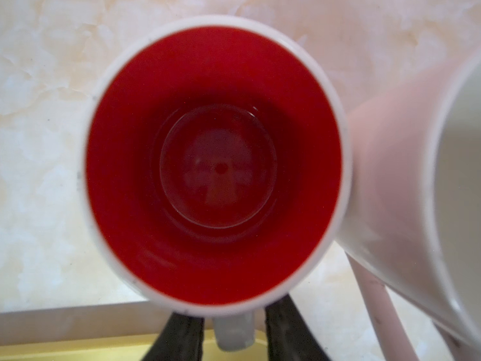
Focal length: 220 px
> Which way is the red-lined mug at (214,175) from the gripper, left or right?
left
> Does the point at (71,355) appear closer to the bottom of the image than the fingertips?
yes
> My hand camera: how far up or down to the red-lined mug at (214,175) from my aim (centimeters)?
up by 2
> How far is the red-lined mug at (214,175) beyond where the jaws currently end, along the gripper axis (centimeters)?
5
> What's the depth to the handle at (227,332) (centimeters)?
8
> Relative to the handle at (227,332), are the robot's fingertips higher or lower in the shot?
higher
